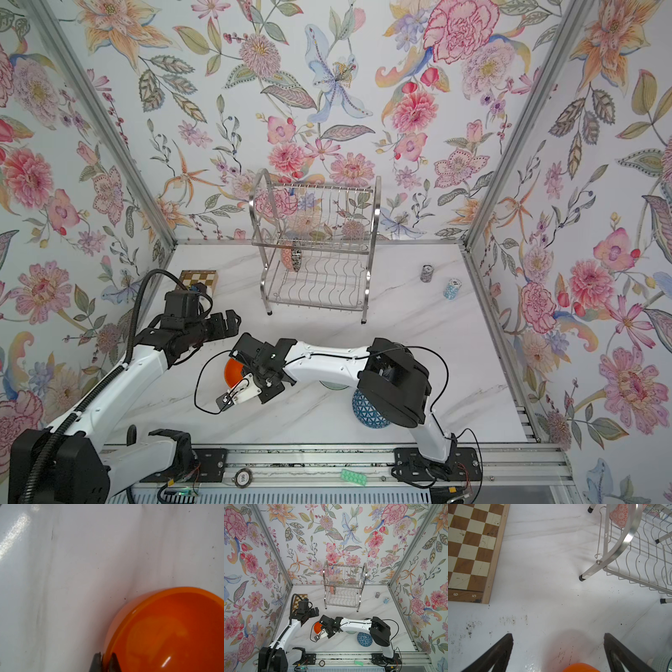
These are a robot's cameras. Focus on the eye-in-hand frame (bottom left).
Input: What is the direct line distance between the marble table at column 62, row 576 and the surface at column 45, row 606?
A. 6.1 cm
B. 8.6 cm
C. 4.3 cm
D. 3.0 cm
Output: D
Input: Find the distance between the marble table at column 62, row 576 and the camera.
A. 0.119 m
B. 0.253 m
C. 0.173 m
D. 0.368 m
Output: A
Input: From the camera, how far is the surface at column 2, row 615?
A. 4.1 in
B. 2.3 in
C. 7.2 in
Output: A
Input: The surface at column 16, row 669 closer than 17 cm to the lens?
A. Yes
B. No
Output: A
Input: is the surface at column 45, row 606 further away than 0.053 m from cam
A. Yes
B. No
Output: A
